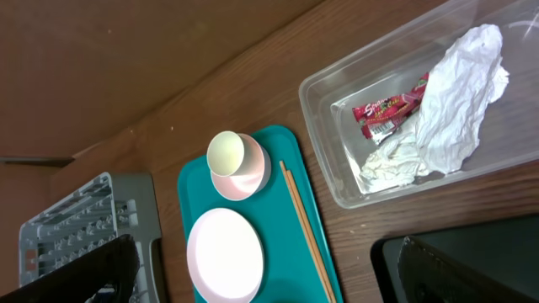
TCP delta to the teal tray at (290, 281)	1.5 inches to the right, 12.8 inches down and 10.1 inches forward
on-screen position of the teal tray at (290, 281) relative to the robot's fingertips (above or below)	below
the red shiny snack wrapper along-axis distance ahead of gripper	11.6 inches
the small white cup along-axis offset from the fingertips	13.4 inches
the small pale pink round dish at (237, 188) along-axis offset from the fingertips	13.6 inches
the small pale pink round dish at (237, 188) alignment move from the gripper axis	2.2 inches to the left and 7.7 inches down
